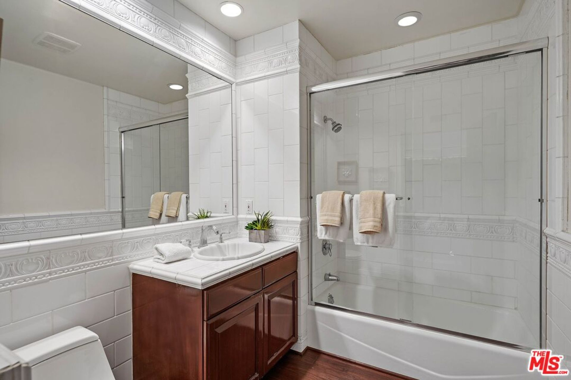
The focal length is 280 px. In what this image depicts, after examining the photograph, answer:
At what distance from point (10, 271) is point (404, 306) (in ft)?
7.05

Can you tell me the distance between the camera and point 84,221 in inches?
54.8

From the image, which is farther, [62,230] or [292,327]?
[292,327]

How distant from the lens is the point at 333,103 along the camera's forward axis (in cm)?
215

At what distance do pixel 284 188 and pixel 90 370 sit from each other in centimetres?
147

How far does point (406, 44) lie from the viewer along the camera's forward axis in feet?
8.23

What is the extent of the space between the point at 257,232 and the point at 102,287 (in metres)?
1.00

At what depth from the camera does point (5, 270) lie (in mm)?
1128

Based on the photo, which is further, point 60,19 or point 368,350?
point 368,350

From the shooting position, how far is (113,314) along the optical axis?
148 cm

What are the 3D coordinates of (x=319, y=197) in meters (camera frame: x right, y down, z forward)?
(0.25, 0.05, 2.09)

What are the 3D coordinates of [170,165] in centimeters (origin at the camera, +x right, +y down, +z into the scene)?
(-76, -16, 187)

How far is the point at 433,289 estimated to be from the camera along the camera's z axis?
203 cm

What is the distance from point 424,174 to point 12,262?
7.59 ft

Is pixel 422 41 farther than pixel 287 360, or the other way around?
pixel 422 41

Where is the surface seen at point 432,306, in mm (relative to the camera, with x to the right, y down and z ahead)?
(1015, 805, 1961)

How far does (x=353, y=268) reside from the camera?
2172 millimetres

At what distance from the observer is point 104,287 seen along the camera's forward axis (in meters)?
1.44

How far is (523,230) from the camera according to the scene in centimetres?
178

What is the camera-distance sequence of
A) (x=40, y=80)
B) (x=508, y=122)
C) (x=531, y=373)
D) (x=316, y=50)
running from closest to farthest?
(x=40, y=80) < (x=531, y=373) < (x=508, y=122) < (x=316, y=50)

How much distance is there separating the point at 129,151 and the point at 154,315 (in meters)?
0.90

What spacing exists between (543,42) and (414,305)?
1.72m

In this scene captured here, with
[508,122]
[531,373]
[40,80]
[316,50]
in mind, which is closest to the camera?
[40,80]
